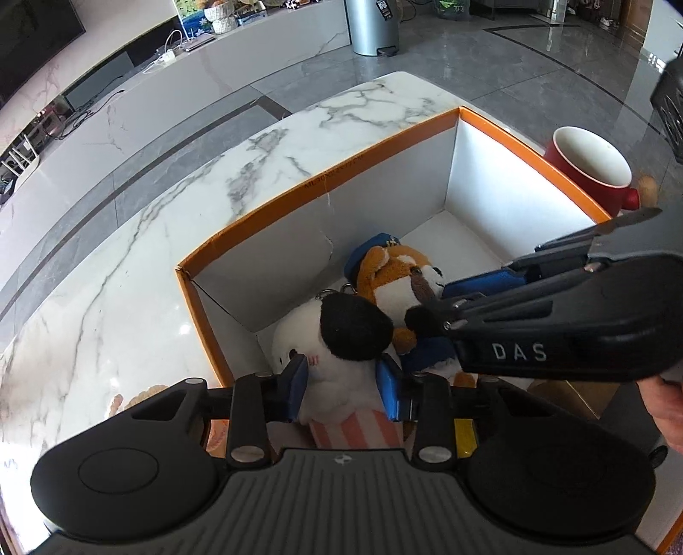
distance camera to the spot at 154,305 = 26.5 cm.
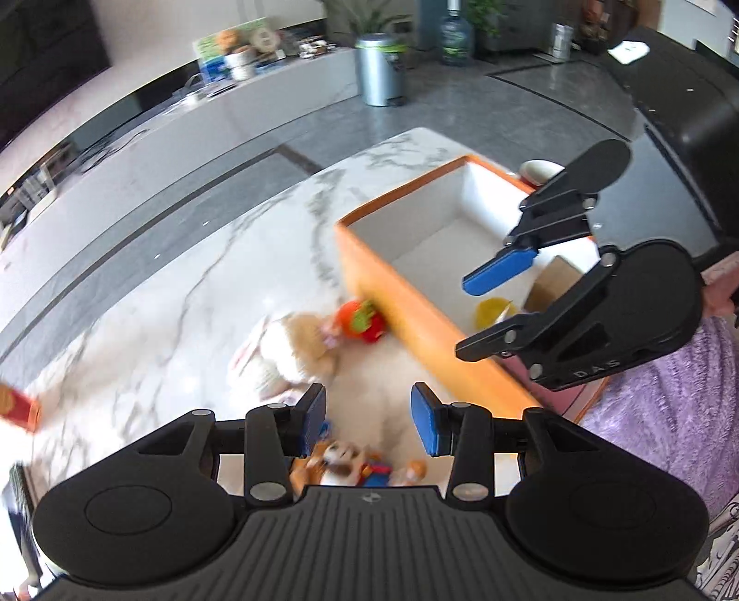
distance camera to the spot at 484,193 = 37.9 cm.
